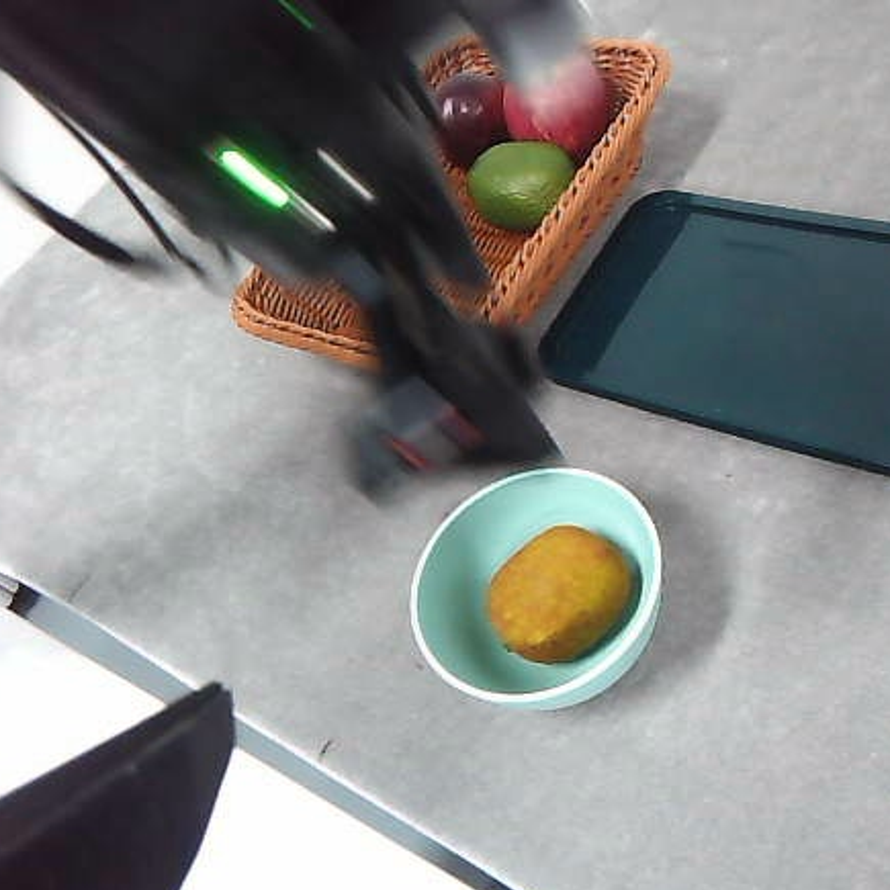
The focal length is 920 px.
From the mint-teal bowl at (522, 506), is the gripper toward the right or left edge of the image? -> Right
Which direction, right or left, would a robot push the mint-teal bowl at (522, 506) to get it to the dark green plate at (872, 346)? -> Right
Relative to where the dark green plate at (872, 346) is in the frame, is the mint-teal bowl at (522, 506) up or down? -> Down
Would the fingertips undershoot the level of the mint-teal bowl at (522, 506) were the gripper moved 0.2 metres forward along its axis? -> Yes
